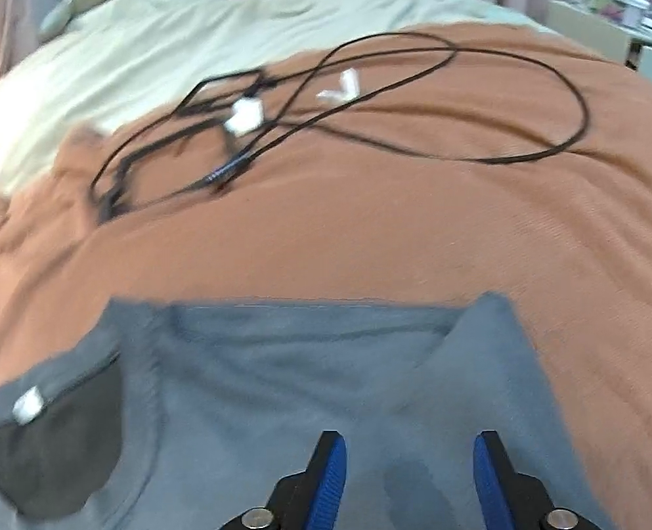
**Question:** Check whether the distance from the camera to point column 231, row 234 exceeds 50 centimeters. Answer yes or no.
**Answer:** no

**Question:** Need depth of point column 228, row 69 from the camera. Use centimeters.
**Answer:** 49.5 centimeters

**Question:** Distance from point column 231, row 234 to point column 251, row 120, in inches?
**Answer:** 4.7 inches

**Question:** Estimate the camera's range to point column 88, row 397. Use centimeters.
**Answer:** 17.9 centimeters

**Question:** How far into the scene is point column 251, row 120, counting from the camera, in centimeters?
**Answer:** 29.5 centimeters

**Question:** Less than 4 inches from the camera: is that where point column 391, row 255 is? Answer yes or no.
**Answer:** no

